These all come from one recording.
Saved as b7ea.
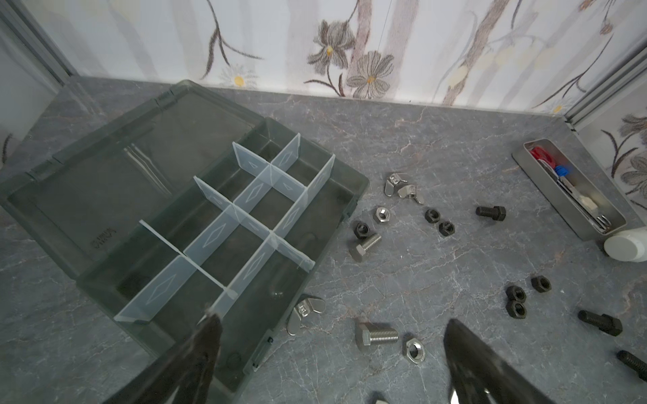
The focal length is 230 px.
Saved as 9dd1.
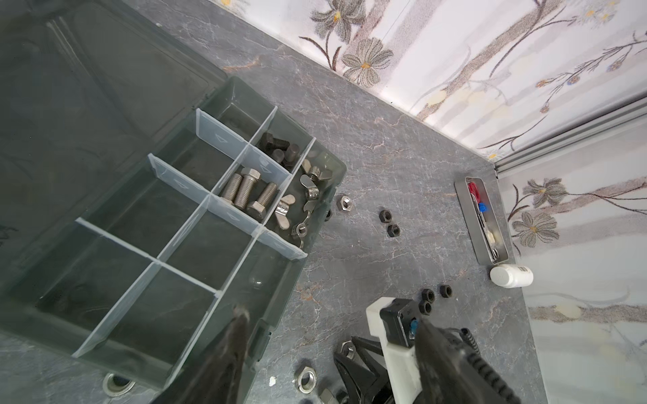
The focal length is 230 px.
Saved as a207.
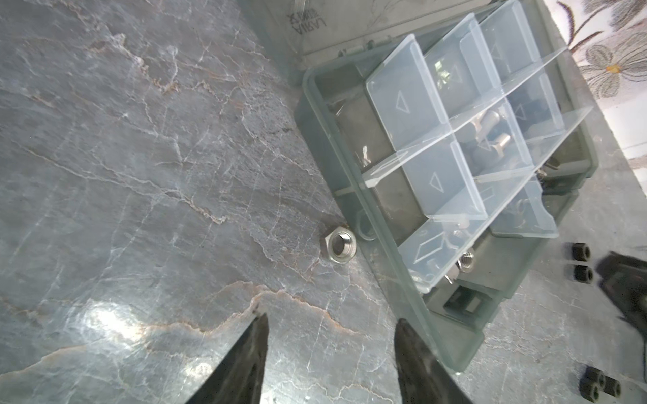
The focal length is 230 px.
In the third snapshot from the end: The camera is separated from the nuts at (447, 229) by three hundred seventy-five millimetres.
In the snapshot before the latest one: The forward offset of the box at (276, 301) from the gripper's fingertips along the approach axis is one hundred thirty-three millimetres.
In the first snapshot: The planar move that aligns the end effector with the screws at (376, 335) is fifty-seven millimetres to the right and one hundred seventy-two millimetres down.
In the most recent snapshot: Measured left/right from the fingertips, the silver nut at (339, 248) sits eight millimetres to the right.
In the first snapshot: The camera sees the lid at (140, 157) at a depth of three hundred fifty-two millimetres.
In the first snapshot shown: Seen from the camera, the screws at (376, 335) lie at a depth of two hundred seventy-two millimetres.
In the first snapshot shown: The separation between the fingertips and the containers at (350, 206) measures two hundred twenty-seven millimetres.
